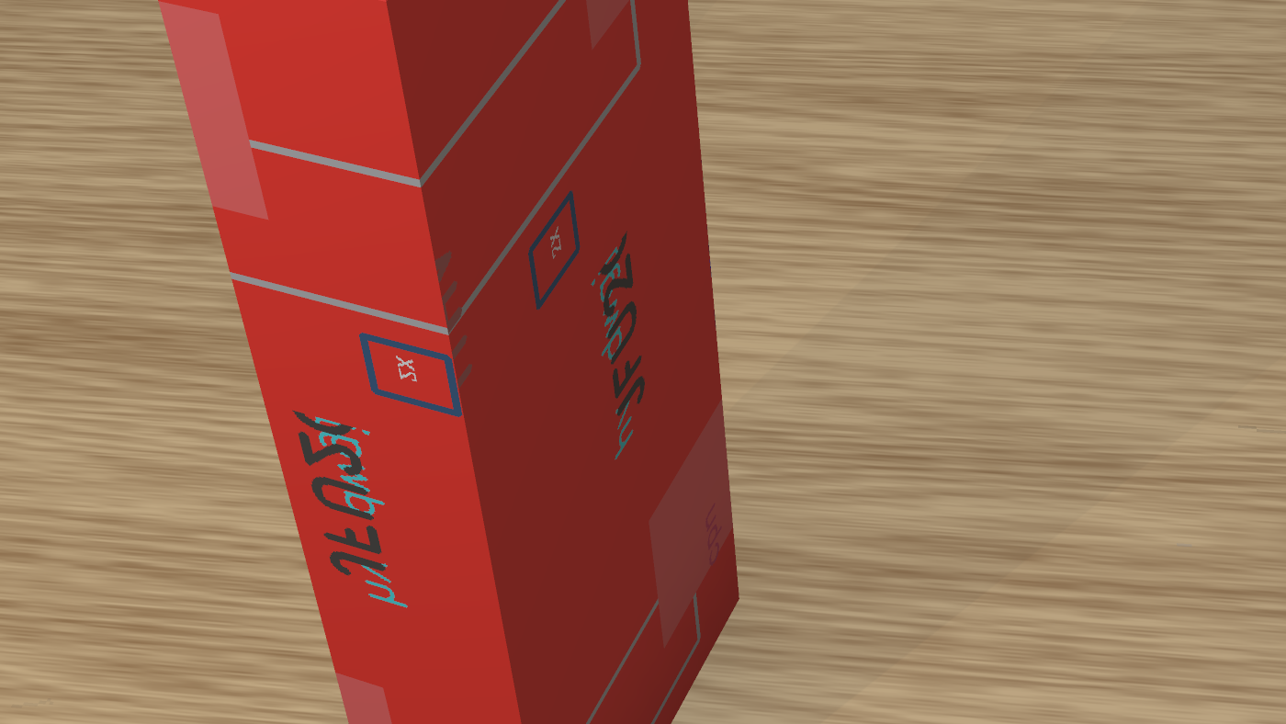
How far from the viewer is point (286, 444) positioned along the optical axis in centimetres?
38.6

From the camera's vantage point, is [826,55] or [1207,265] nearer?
[1207,265]

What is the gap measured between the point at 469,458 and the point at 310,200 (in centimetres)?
4.8

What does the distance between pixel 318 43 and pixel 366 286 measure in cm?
4.2

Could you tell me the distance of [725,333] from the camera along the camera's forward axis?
563mm

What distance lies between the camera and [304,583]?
51.9 centimetres

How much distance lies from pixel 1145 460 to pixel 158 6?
304mm

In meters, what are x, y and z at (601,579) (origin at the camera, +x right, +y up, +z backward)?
(-0.007, -0.037, -0.429)

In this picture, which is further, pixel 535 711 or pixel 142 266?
pixel 142 266

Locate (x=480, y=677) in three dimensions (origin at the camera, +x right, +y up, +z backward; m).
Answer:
(-0.026, -0.051, -0.407)

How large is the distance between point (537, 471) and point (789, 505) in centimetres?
14.0

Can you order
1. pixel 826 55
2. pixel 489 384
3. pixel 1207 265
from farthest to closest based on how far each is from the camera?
1. pixel 826 55
2. pixel 1207 265
3. pixel 489 384

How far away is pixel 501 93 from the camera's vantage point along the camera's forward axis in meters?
0.348

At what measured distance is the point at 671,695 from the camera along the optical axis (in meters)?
0.480

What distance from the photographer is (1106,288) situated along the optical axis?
56.3cm

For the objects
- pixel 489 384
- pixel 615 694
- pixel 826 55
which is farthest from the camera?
pixel 826 55

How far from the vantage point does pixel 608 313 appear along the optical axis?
0.404m

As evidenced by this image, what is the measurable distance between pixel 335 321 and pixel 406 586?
57mm

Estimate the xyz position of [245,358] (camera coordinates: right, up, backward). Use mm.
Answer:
(-91, 1, -571)

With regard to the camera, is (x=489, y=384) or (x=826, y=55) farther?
(x=826, y=55)

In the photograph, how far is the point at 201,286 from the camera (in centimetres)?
59.0

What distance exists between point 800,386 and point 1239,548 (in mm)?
102

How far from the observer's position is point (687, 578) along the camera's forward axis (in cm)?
47.2
